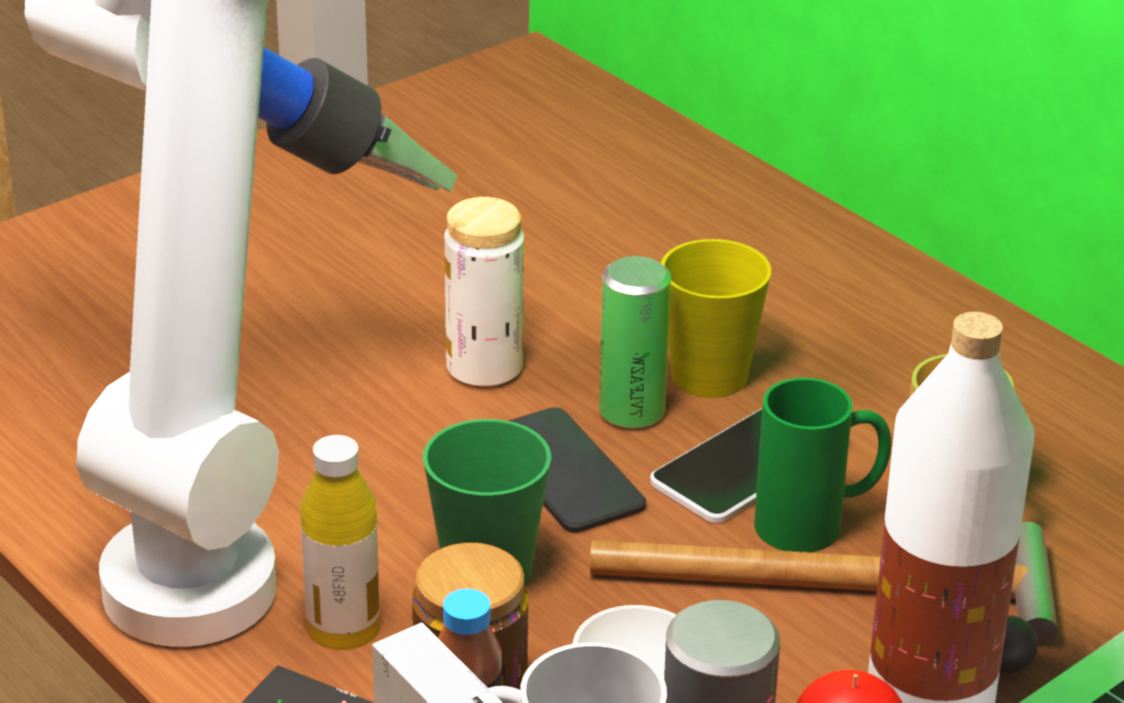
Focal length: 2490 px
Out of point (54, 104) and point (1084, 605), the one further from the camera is point (54, 104).
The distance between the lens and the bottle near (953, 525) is 5 ft.
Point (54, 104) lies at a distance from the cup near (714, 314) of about 7 ft.
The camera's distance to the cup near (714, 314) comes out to 6 ft.
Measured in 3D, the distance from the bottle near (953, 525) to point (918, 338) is 2 ft.
